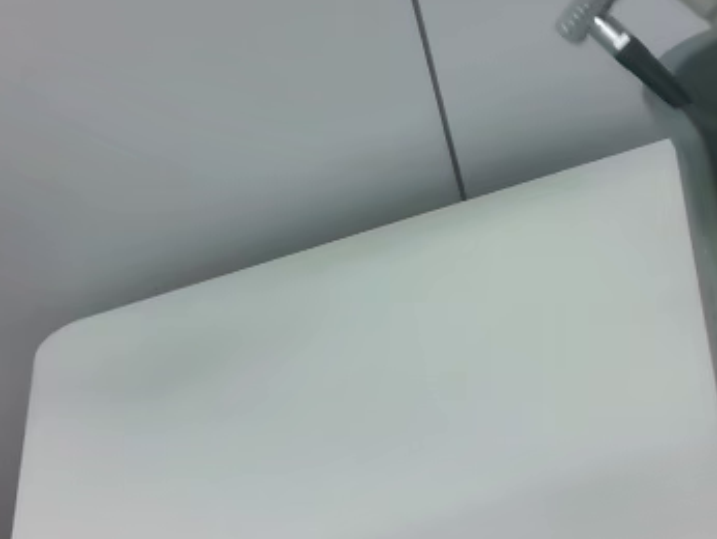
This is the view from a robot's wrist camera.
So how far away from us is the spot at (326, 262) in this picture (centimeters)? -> Roughly 77.7cm
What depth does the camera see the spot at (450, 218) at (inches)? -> Roughly 30.7in
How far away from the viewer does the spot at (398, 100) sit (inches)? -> Roughly 30.9in
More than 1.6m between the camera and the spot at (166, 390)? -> No
